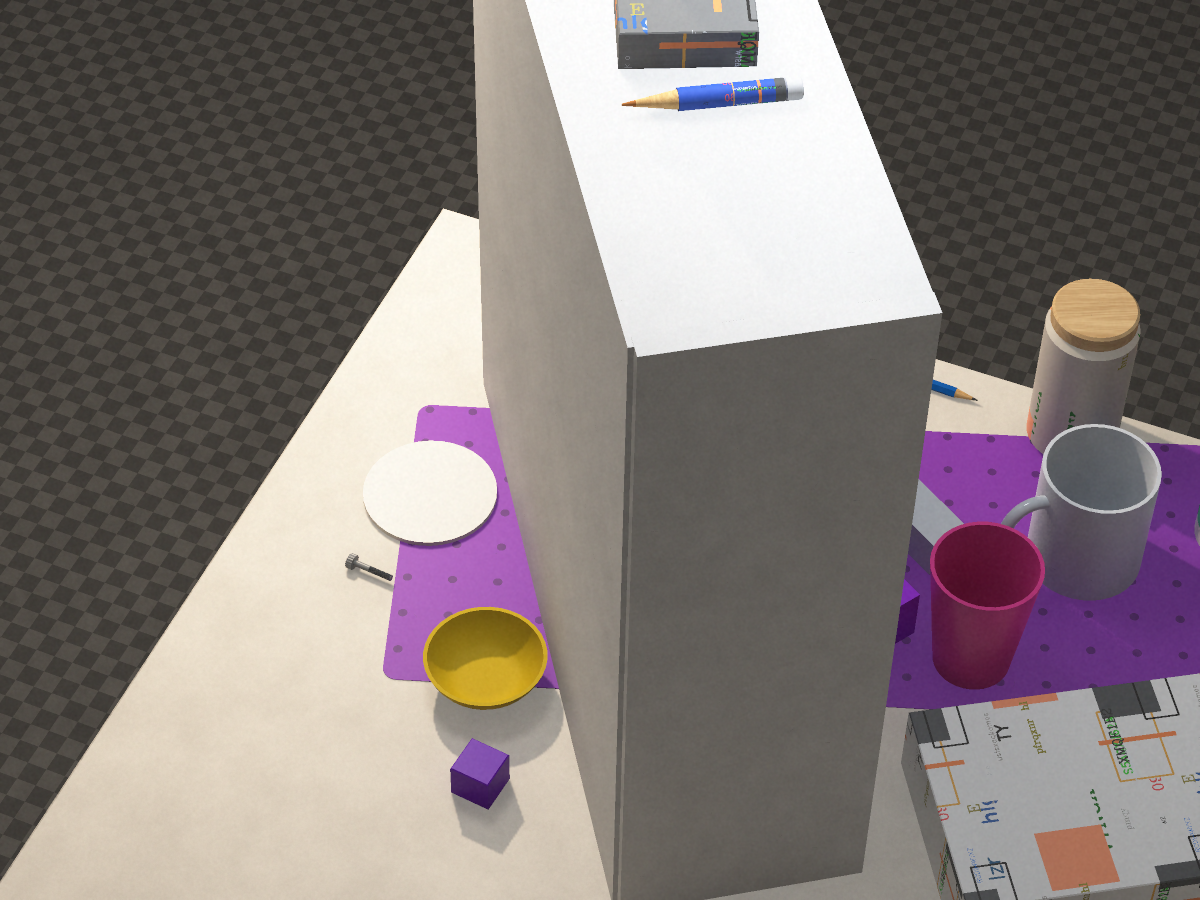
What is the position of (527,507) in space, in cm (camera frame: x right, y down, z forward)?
(-5.3, 4.2, 215.2)

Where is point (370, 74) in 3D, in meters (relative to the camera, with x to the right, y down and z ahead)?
(-0.276, -0.452, 3.512)

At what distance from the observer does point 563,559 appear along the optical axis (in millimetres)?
1990

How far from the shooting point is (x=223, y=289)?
327.1cm

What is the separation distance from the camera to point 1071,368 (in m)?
2.190

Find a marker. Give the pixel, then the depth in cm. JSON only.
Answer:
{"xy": [725, 94], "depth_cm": 170.4}

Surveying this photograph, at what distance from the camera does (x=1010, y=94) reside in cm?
350.2

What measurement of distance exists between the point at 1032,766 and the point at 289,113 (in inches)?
67.56

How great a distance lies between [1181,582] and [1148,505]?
102 millimetres

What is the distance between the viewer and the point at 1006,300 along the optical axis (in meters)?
3.274

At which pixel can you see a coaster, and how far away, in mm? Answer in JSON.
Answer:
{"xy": [430, 493], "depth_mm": 2241}

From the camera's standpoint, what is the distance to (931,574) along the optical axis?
6.773 feet

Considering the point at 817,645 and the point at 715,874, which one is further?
the point at 715,874

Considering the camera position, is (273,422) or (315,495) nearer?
(315,495)

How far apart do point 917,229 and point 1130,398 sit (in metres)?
0.336

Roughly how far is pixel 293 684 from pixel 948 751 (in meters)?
0.478

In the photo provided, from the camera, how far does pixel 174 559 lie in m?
3.012

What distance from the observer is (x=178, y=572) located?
118.16 inches

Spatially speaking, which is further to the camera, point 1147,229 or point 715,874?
point 1147,229
